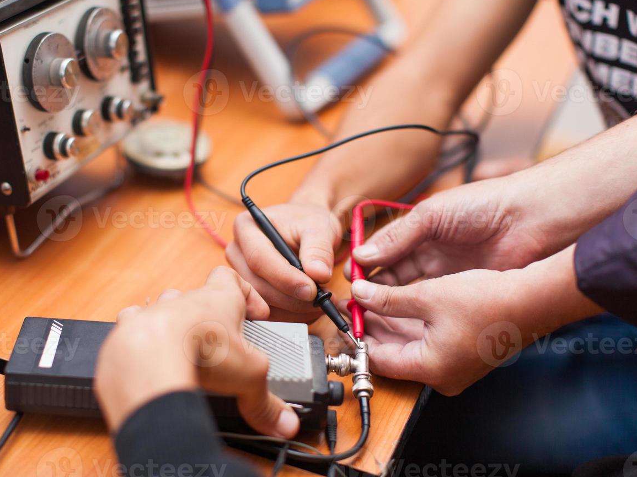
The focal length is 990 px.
What's the actual width across the black electronic device at (75, 358)? Give it in inches. No need to be exact. Tell me briefly.
Somewhere near 3 inches.
If I'm looking through this camera, how far away is the white round object at (164, 147)? Give it in inches. No need to be exact. Tell me briefly.
33 inches, roughly.
How far from the camera would you say the black electronic device at (75, 358) is? Give it in inches. No need to be exact. Tell me briefly.
About 23 inches from the camera.
Give me a length estimate for the white round object at (164, 147). Give it in inches. No need to be exact. Tell me briefly.
3 inches end to end.
Looking at this photo, what's the depth of the red multimeter probe at (358, 267)? Give it in inches. No need to be exact. Answer in a sentence.
The red multimeter probe at (358, 267) sits about 27 inches away.
How long is the black electronic device at (75, 358)? Give it in inches. No need to be exact. Tell me briefly.
About 8 inches, I think.
